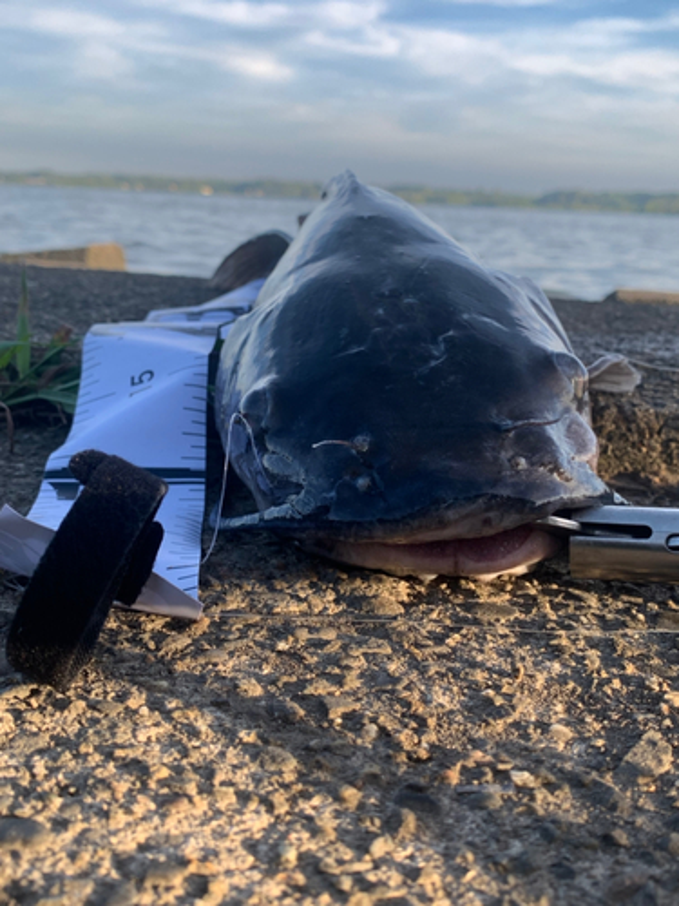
Work out how far the grass blade at [22, 332] is from the camera's viewpoint. -> about 0.761 metres
Could you tell me the width of the grass blade at [22, 332]? -> about 0.007 metres
